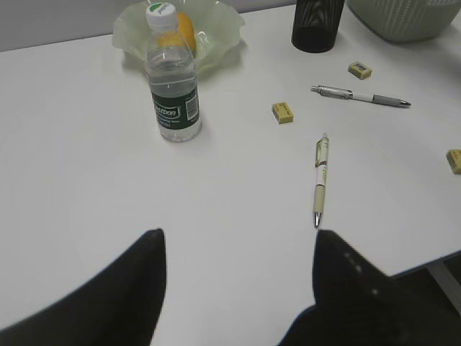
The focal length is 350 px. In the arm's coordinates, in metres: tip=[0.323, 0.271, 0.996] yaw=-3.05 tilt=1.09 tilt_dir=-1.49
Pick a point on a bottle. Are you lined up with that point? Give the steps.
Bottle: at (170, 65)
Where the gripper would land, going straight down: below the picture
Error right in the picture ≈ -0.071 m
Error up in the picture ≈ 0.292 m
Picture right, in the arm's axes = (cos(yaw), sin(yaw)) = (cos(-3.05), sin(-3.05)) = (-0.996, -0.091)
Picture up, in the arm's axes = (-sin(yaw), cos(yaw)) = (0.091, -0.996)
Move = error right × picture right + error up × picture up = -0.071 × (-0.996, -0.091) + 0.292 × (0.091, -0.996) = (0.097, -0.284) m
New position = tip + move = (0.323, 0.271) + (0.097, -0.284) = (0.420, -0.013) m
Length of the move = √(0.097² + (-0.284)²) = 0.300 m
Lined up (within 0.02 m)? 0.300 ≥ 0.02, so no
